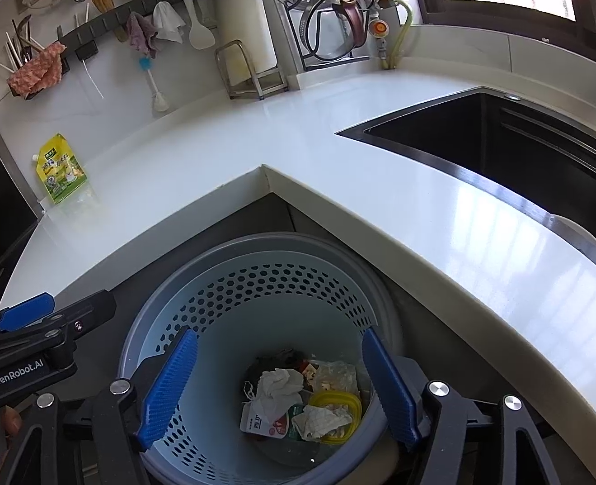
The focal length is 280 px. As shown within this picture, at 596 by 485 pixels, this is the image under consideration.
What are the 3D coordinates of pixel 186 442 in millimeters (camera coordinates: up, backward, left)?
(-208, -218, 115)

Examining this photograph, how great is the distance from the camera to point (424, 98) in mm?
384

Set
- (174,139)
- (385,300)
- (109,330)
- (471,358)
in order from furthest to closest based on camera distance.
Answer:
(174,139), (109,330), (385,300), (471,358)

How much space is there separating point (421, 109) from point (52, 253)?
1.941ft

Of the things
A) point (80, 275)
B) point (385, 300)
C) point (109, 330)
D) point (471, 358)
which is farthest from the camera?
point (109, 330)

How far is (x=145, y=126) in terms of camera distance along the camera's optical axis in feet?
2.20

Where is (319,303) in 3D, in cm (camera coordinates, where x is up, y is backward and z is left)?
(-7.5, -33.5, -2.6)

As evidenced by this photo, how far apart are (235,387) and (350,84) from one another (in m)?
0.64

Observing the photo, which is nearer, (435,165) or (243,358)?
(435,165)

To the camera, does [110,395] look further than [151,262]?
No

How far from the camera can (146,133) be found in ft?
2.21

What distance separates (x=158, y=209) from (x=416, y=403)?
29.8cm

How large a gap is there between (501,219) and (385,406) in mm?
150

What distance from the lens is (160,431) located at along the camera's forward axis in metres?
0.06

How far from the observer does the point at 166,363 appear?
8.1 centimetres

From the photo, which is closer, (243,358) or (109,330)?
(109,330)

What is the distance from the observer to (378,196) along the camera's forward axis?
199mm

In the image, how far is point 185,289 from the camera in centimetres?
30.2

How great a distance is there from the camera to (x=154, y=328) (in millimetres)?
271

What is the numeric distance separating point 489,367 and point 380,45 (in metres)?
0.78

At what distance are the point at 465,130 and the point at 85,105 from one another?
0.91m

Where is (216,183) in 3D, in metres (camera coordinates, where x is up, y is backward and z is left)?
(0.063, -0.283, 0.086)

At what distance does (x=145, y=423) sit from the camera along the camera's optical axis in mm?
55
